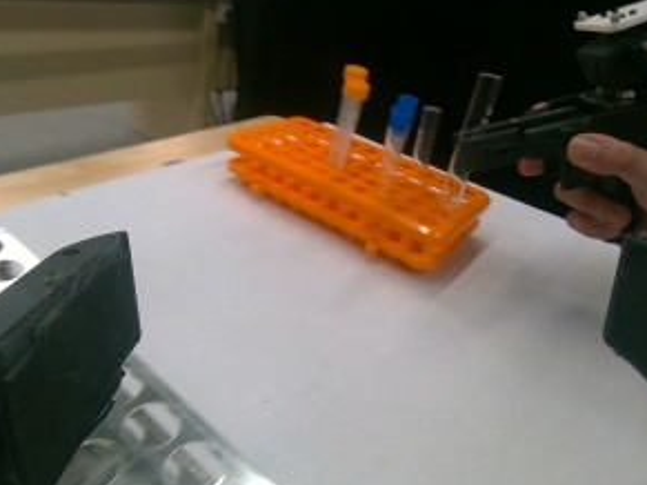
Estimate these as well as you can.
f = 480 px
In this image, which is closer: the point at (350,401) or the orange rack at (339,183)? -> the point at (350,401)
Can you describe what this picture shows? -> A test tube rack holding several capped and uncapped tubes stands on a white surface, while a hand at the right holds a dark gripper up to one of the clear tubes.
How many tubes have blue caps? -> There are two tubes with blue caps.
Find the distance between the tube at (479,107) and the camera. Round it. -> 15 inches
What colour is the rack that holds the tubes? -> Bright orange
